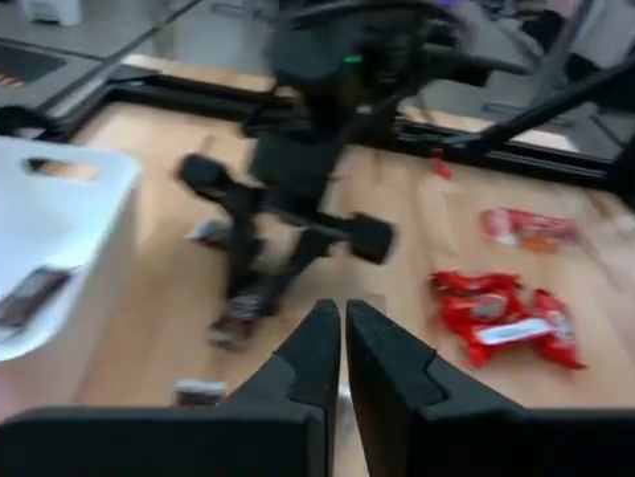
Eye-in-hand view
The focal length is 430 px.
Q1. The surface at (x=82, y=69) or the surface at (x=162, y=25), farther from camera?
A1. surface at (x=162, y=25)

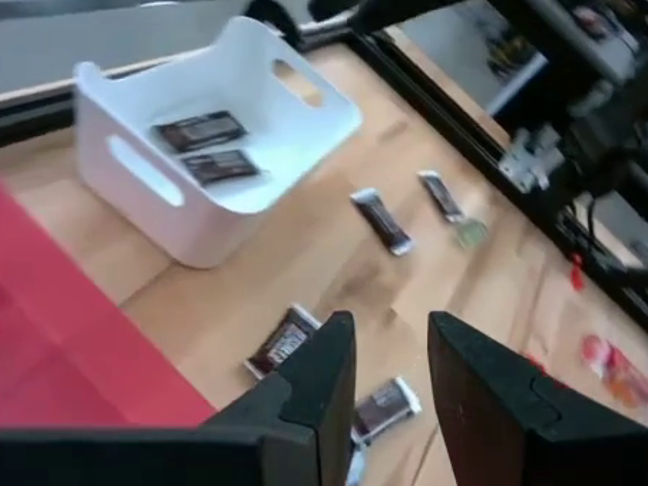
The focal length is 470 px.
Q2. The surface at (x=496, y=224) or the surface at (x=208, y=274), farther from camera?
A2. surface at (x=496, y=224)

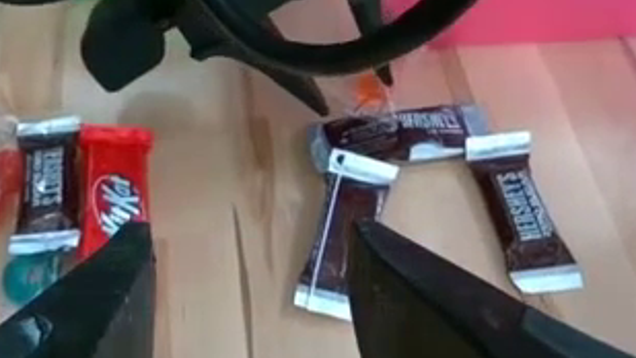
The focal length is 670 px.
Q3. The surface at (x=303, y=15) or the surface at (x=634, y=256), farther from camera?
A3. surface at (x=303, y=15)

